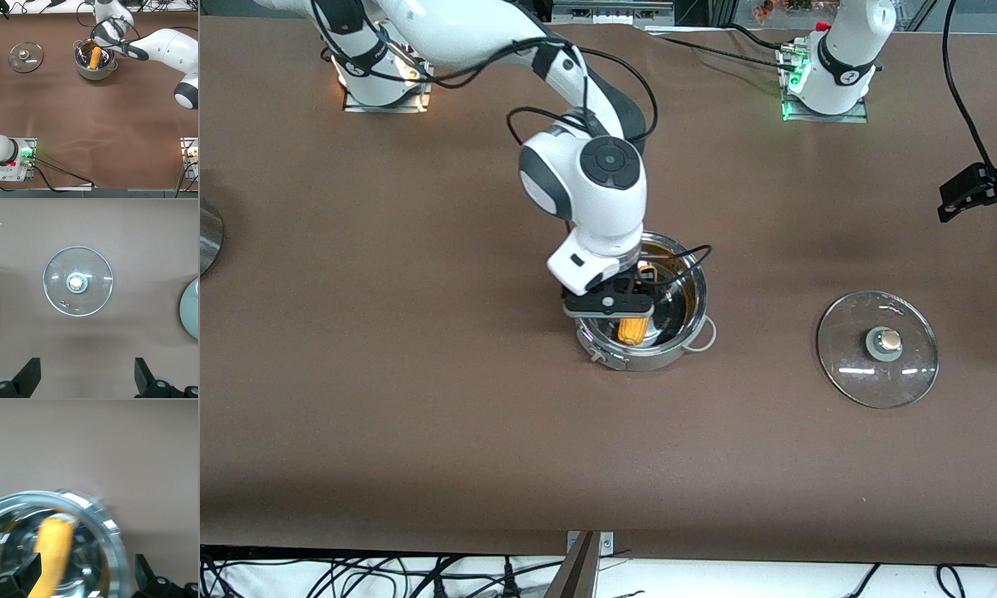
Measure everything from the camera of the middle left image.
* **axial distance tip to the pot seen at (194, 316):** 312mm
* **the pot seen at (194, 316) side relative to gripper (left/right):** Right
